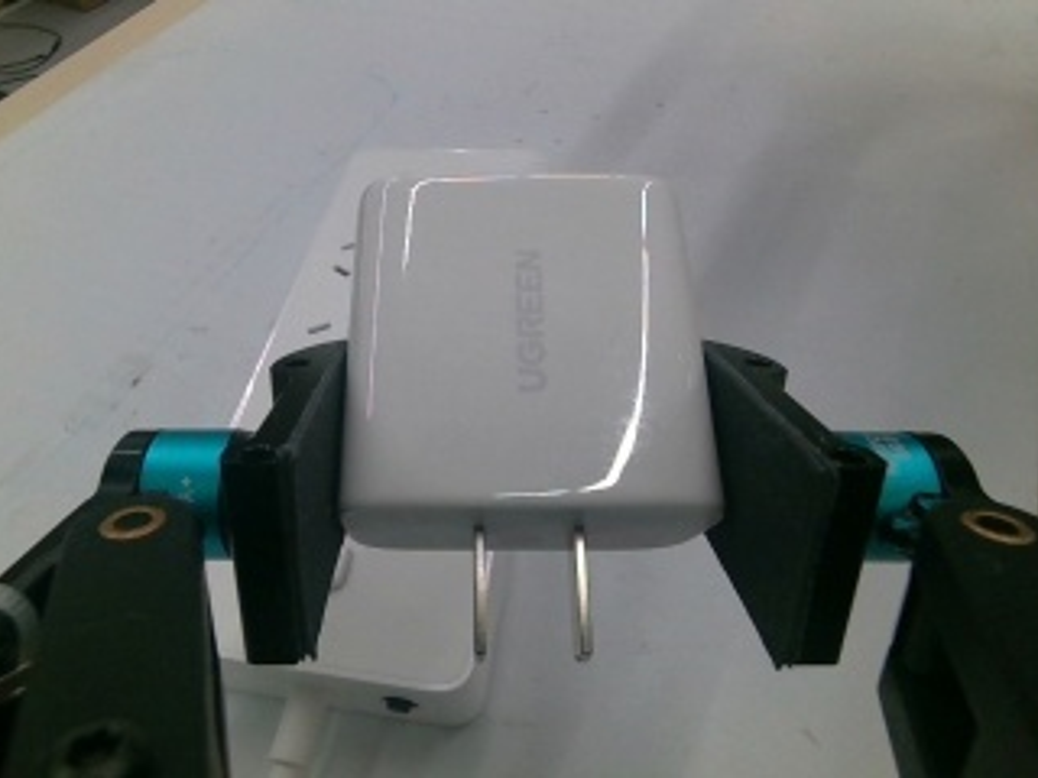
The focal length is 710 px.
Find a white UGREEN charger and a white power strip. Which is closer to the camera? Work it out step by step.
White UGREEN charger: pixel (530, 442), depth ≈ 7.8 cm
White power strip: pixel (397, 669), depth ≈ 16.6 cm
Comparison: 7.8 < 16.6
Closer: white UGREEN charger
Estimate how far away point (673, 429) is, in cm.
8.0
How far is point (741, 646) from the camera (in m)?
0.190
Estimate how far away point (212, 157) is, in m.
0.366
